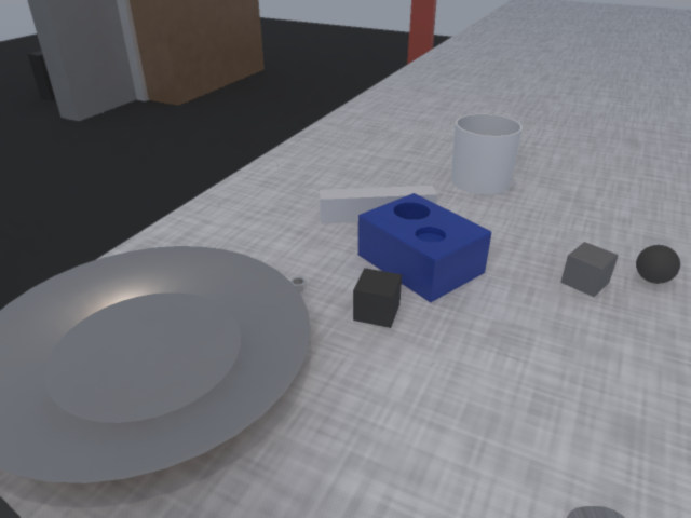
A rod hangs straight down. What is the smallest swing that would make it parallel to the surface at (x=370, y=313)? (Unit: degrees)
Approximately 0 deg

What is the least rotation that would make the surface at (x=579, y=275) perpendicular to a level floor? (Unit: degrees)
Approximately 0 deg

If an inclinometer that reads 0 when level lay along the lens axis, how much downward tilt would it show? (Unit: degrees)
Approximately 33 deg

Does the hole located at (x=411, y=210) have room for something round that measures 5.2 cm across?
No

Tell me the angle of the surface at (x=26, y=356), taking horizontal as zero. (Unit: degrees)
Approximately 24 deg

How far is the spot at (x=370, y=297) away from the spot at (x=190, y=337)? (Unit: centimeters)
Approximately 10.6 cm

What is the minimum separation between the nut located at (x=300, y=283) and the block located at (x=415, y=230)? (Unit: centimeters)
Approximately 5.1 cm

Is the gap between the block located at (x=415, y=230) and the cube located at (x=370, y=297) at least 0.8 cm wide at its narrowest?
Yes

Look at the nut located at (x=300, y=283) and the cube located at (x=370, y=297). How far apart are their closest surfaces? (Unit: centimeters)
Approximately 3.9 cm

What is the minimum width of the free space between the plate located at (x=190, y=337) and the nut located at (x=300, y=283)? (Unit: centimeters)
Approximately 1.1 cm

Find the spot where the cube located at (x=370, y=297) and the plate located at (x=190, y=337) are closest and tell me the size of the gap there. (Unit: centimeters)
Approximately 2.7 cm

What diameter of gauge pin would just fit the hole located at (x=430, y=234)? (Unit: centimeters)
Approximately 2.0 cm

